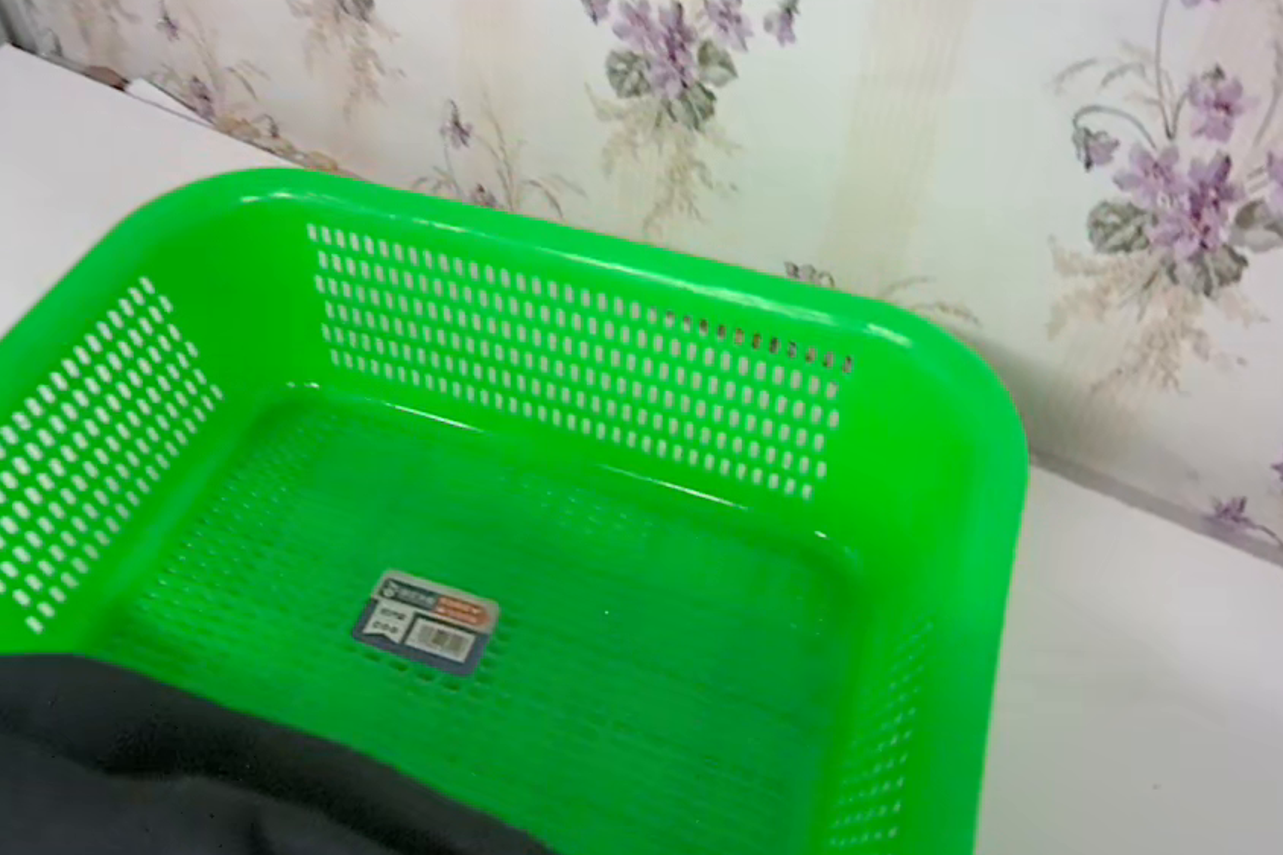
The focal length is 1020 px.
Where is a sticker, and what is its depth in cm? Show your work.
Position in the image: (430, 622)
Endpoints: (369, 602), (486, 643)
Size in the image = sqrt((486 - 369)**2 + (643 - 602)**2) = 124 px
True size ~ 5.3 cm
Depth = focal length * true size / size in the image = 1020 * 5.3 / 124 = 43.6 cm
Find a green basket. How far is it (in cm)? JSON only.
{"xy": [329, 382], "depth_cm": 50.0}
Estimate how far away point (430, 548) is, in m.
0.445
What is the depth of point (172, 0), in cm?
65.0
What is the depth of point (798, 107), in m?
0.465
